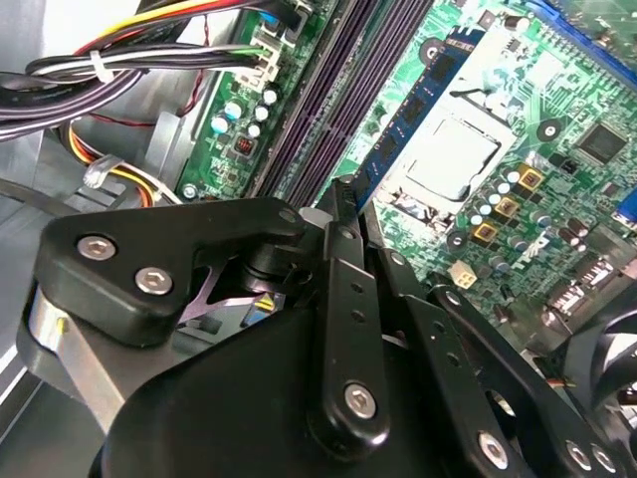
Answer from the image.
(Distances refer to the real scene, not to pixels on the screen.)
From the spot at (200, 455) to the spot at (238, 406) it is 1.0 centimeters.
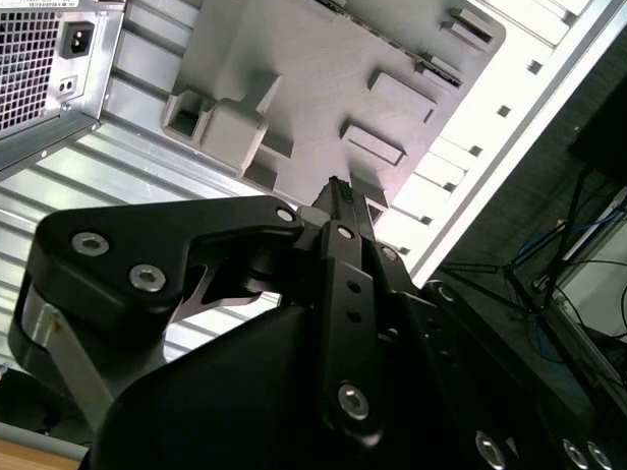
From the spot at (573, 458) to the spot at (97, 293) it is 9.5 centimeters.
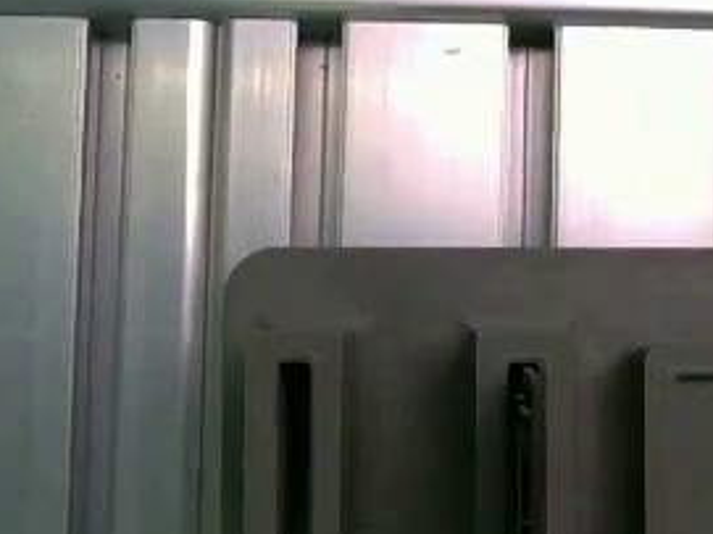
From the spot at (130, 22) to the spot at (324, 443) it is 8.8 centimeters.
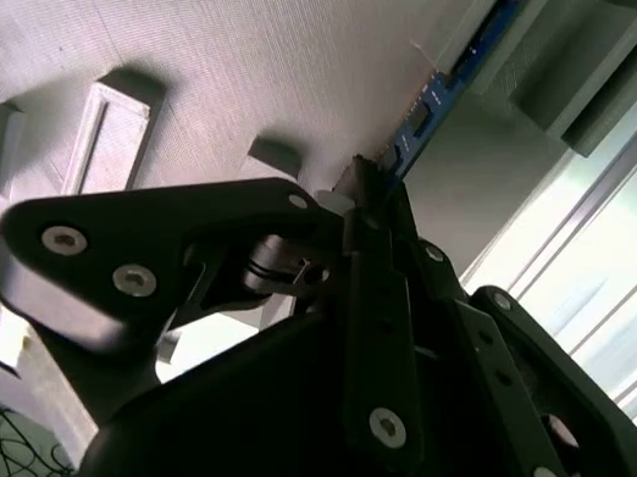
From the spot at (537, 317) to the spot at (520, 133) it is 8.4 centimeters.
